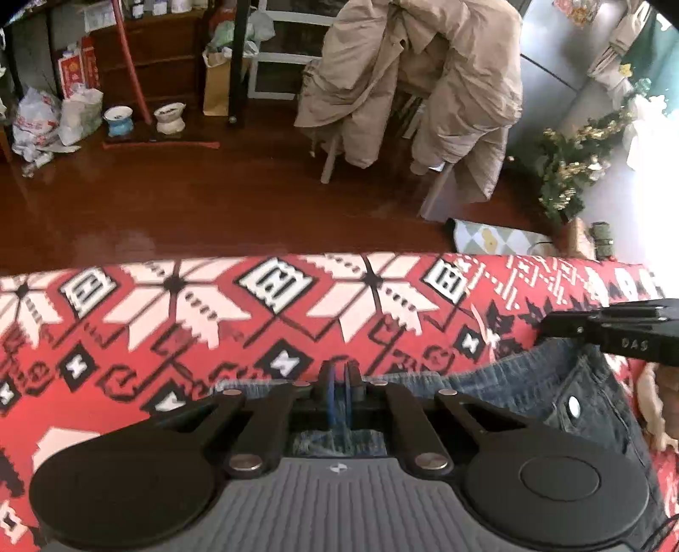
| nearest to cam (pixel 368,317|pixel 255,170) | Pixel 368,317 |
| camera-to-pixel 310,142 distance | 114.0 centimeters |
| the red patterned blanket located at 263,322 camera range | 18.3 centimeters |
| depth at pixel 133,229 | 77.8 centimeters |
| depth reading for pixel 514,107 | 55.6 centimeters |
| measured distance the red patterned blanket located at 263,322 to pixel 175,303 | 5.7 centimeters |
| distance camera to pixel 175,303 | 17.3 centimeters |
